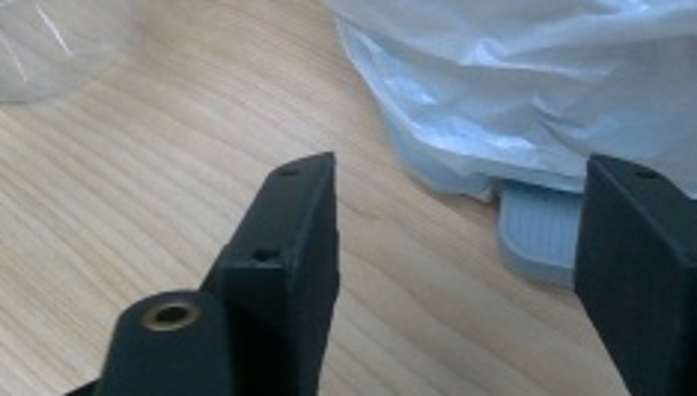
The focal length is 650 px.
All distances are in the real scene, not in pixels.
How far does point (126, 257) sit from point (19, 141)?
0.08 meters

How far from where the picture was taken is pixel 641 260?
0.259ft

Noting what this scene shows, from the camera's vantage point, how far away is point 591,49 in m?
0.14

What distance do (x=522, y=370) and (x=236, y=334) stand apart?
149 millimetres

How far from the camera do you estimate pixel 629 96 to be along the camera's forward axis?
15.0cm

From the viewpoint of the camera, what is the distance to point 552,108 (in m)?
0.16

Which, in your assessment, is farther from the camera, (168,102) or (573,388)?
(168,102)

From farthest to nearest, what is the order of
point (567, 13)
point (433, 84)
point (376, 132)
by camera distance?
point (376, 132) → point (433, 84) → point (567, 13)

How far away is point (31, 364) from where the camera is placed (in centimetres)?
21.7

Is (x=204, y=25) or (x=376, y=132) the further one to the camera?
(x=204, y=25)

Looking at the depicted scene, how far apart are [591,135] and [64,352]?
0.18 m

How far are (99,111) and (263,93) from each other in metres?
0.07

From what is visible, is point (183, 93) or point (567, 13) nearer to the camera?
point (567, 13)

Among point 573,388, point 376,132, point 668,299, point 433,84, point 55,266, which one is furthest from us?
point 376,132

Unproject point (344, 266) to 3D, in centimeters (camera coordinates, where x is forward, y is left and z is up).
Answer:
(22.8, 0.1, -2.4)

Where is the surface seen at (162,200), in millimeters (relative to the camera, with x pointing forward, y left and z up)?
(248, 69, -1)

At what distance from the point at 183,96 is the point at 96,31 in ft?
0.14

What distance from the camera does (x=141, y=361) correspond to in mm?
63

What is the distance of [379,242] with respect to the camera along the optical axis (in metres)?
0.23

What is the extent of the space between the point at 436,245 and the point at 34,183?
156 millimetres

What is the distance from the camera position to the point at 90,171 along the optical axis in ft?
0.85

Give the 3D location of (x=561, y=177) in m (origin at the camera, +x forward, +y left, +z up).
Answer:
(0.177, -0.060, 0.006)

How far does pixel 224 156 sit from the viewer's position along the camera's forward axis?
25.8 centimetres
